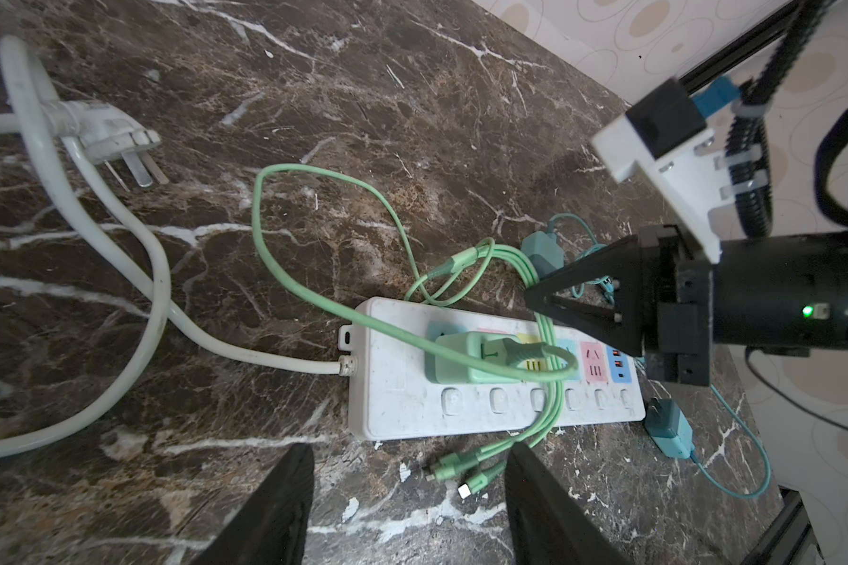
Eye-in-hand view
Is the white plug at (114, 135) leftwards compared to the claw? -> Yes
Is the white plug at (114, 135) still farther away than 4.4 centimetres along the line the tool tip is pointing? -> Yes
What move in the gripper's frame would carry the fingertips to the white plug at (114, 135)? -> Left by 14.2 centimetres, up by 7.7 centimetres and forward by 10.4 centimetres
